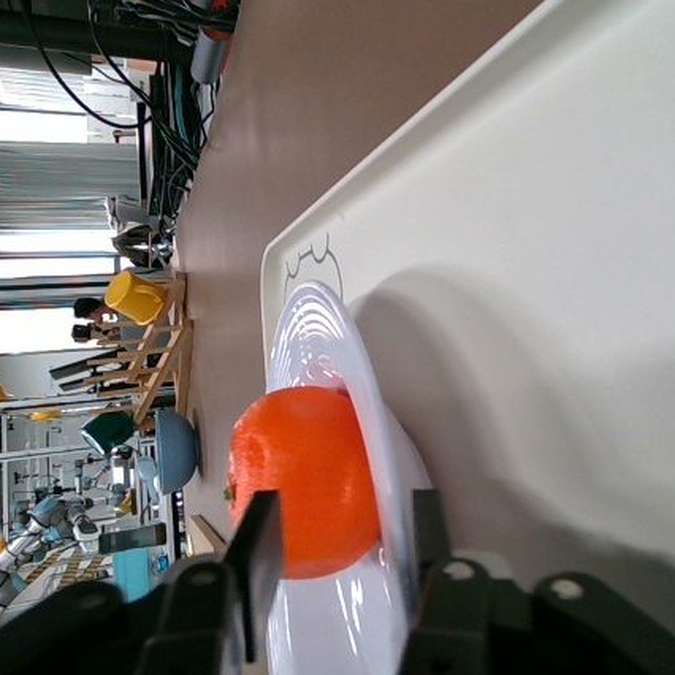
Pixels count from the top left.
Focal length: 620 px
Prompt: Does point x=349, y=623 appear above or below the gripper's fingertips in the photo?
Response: In the photo, point x=349, y=623 is below the gripper's fingertips.

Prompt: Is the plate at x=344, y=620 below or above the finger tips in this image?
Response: The plate at x=344, y=620 appears below the finger tips in the image.

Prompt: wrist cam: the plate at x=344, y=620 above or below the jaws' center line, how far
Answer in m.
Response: Estimate: 0.087 m down.

